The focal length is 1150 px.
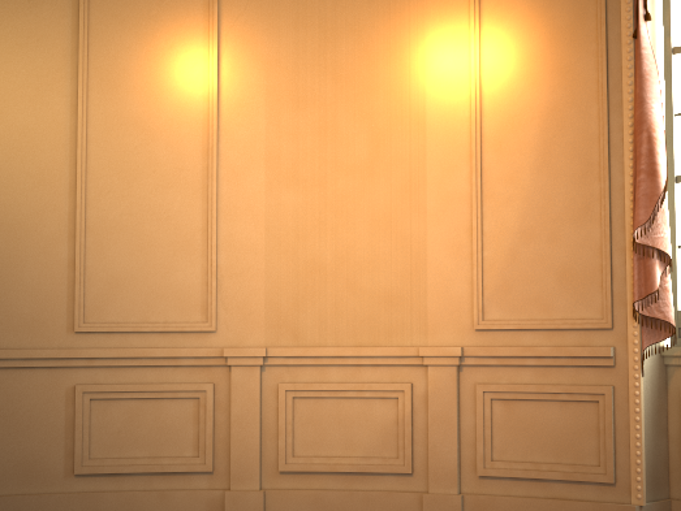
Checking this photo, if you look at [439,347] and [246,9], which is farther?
[246,9]

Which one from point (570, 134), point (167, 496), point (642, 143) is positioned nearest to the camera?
point (642, 143)

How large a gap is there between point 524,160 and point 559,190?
238 mm

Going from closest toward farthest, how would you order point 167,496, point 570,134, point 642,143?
point 642,143
point 570,134
point 167,496

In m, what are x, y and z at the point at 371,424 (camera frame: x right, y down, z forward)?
(0.16, 0.85, 5.80)

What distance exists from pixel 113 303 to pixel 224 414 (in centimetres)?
80

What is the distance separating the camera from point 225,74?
6039mm

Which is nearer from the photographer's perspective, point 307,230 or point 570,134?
point 570,134

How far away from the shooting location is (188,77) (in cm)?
604

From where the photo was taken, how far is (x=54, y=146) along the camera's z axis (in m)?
5.93

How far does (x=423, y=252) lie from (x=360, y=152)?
619 mm

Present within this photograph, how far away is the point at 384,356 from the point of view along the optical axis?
5782 mm

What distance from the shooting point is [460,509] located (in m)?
5.56

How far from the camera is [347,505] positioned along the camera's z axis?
5773mm

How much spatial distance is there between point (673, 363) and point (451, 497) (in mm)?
1243

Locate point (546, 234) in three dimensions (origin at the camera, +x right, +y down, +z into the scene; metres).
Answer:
(0.99, -0.10, 5.52)

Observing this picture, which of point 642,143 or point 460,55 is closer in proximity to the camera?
point 642,143

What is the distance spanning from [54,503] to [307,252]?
5.79 ft

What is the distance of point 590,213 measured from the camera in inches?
213

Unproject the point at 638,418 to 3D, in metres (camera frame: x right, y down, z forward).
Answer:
(1.36, 0.74, 5.20)

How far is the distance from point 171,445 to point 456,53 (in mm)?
2450

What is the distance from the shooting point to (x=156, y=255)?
19.6 ft

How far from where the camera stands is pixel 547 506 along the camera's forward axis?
17.7ft
